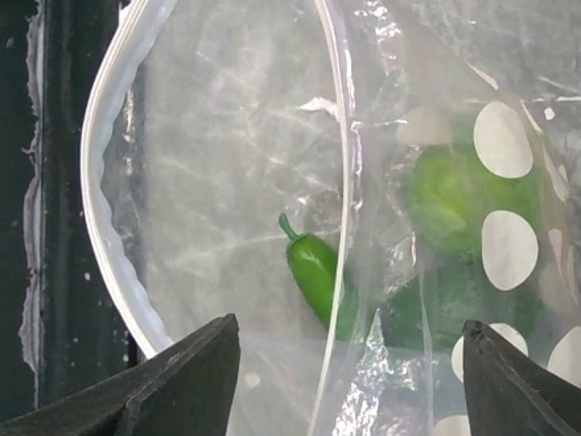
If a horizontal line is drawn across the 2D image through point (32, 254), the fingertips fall below it.
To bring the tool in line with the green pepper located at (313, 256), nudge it left.
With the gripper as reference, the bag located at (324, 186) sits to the left.
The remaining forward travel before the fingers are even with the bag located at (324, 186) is 18.2 cm.
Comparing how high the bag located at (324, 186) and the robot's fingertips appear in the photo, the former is higher.
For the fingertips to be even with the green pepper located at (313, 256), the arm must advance 12.6 cm.
